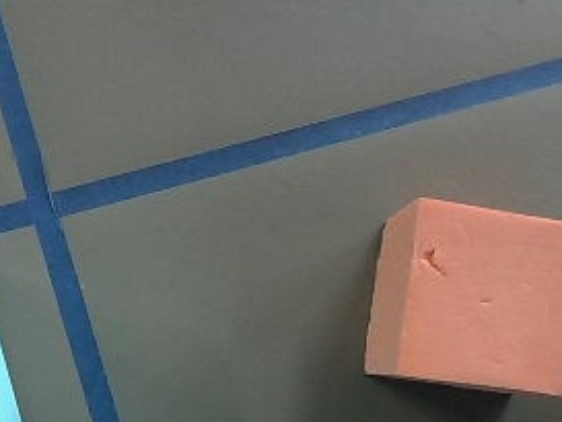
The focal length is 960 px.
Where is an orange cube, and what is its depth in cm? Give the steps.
Position in the image: (480, 289)
Edges: (467, 385), (491, 211)
Apparent span = √((491 - 467)² + (385 - 211)²) = 176 px
Real span ≈ 5.9 cm
Depth = focal length · real span / apparent span = 960 · 5.9 / 176 = 32.2 cm
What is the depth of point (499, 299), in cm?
32.6
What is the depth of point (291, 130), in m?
0.38
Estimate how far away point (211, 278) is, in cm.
37.1
